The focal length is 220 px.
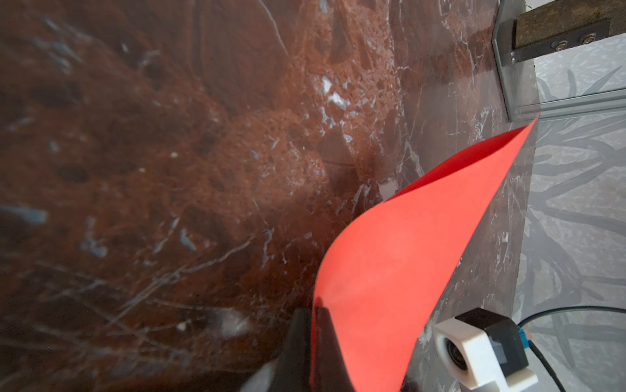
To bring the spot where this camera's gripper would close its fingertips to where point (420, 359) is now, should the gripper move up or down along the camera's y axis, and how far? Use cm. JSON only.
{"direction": "down", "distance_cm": 7.9}

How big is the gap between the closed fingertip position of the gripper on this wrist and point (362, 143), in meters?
0.08

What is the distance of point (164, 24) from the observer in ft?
0.20

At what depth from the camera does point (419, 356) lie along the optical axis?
0.599 feet

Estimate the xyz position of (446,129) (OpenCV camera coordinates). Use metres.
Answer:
(0.115, -0.052, 0.187)

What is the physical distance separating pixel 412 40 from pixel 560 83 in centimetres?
62.8

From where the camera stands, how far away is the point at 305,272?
0.325ft

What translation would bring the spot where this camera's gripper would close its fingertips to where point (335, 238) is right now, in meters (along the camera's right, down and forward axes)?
(0.012, -0.030, 0.015)

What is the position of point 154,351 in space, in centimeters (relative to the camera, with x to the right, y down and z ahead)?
(-4.6, 4.3, 6.5)

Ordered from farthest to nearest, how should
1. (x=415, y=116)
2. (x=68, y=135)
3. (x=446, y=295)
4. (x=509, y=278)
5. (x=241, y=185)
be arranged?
(x=509, y=278)
(x=446, y=295)
(x=415, y=116)
(x=241, y=185)
(x=68, y=135)

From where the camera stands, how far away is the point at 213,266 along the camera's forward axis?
74 millimetres

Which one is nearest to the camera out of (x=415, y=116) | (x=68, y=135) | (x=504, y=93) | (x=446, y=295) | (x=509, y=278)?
(x=68, y=135)

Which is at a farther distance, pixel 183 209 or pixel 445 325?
pixel 445 325

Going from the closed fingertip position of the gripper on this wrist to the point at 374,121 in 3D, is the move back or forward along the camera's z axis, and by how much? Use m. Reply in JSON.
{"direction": "forward", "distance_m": 0.028}

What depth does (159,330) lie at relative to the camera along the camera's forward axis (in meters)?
0.07

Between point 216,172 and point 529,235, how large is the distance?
740 mm

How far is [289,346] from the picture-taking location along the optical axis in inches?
2.84

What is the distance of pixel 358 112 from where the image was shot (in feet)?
0.38

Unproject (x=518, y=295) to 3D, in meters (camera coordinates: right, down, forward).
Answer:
(0.495, 0.226, 0.524)

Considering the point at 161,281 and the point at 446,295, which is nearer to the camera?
the point at 161,281

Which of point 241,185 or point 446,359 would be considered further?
point 446,359

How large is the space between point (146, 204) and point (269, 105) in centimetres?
5.1

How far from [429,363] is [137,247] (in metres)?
0.24

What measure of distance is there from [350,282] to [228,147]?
0.08 m

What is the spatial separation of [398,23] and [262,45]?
0.326 feet

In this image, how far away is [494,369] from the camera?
13.9 cm

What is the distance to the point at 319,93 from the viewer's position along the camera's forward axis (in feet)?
0.32
